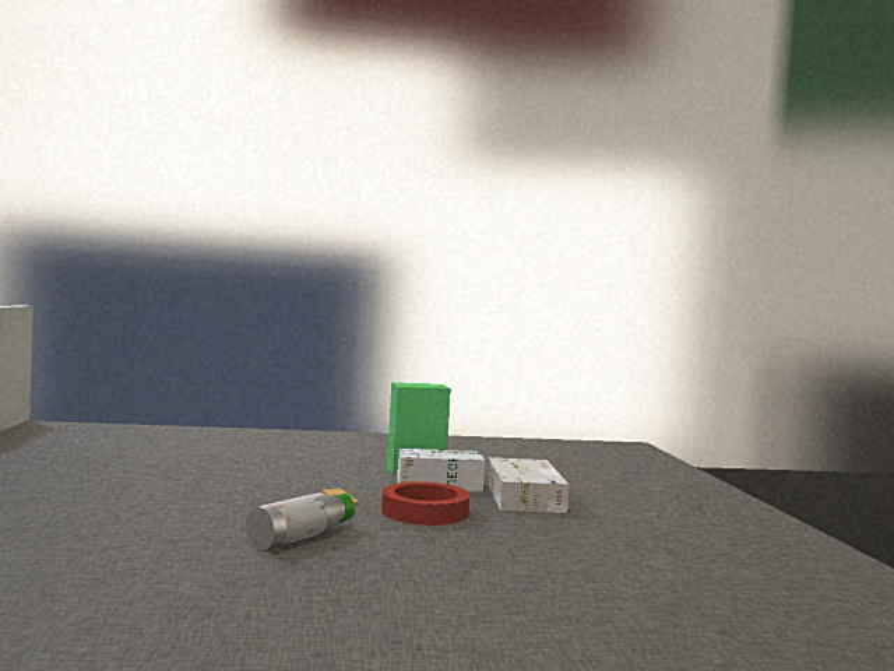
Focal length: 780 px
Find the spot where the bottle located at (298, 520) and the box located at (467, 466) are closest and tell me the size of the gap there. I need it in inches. 7
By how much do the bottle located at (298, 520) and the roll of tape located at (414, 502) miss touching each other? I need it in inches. 2
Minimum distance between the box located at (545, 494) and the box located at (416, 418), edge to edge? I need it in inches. 3
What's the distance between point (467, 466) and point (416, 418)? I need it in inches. 5
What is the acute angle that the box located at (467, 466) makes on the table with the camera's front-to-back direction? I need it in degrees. 84
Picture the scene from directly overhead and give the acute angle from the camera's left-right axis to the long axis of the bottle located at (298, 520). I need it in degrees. 53
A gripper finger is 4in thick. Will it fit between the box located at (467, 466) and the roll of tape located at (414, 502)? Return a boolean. False
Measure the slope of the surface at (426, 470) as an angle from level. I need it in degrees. 90
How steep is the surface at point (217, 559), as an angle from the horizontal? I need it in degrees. 0
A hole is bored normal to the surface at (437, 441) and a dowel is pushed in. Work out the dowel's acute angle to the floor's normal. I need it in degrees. 90
